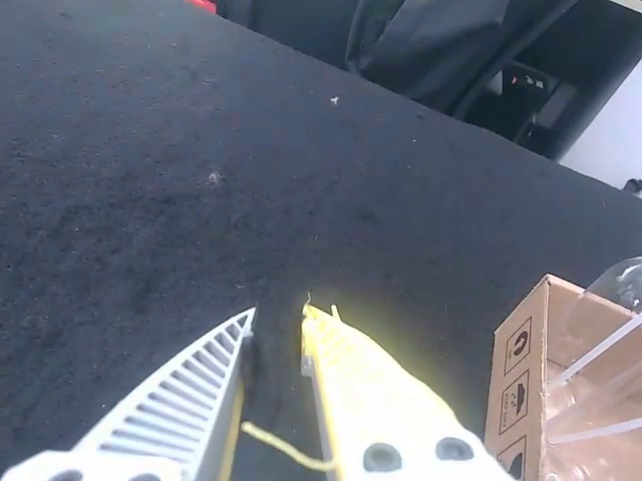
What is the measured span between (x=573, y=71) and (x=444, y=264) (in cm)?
112.9

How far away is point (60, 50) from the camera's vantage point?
12.82 inches

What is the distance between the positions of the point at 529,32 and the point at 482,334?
455 millimetres

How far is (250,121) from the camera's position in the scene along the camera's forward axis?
0.324 m

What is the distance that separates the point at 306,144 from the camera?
1.057ft

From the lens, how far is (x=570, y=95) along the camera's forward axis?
46.24 inches

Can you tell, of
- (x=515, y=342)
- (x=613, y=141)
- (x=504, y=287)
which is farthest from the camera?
(x=613, y=141)

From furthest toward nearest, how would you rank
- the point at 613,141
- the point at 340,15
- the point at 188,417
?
the point at 613,141 > the point at 340,15 > the point at 188,417

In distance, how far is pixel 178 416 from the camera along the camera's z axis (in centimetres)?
8.7

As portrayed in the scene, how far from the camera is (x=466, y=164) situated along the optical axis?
1.154ft

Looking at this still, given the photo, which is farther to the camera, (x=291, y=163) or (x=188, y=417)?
(x=291, y=163)

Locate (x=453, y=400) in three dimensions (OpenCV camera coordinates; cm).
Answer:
(7.0, 8.0, 22.2)

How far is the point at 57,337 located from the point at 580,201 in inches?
14.30

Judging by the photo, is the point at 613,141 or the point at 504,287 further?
the point at 613,141

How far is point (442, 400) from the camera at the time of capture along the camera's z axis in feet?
0.723

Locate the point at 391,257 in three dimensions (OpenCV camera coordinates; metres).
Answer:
(0.049, 0.013, 0.272)

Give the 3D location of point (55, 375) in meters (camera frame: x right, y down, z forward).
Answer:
(-0.103, 0.057, 0.186)

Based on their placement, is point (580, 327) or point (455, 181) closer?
point (580, 327)

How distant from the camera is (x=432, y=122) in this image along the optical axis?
381 millimetres

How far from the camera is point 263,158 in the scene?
0.302 meters

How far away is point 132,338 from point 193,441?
135 millimetres

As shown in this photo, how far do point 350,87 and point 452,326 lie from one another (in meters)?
0.225

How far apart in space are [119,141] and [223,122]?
70mm
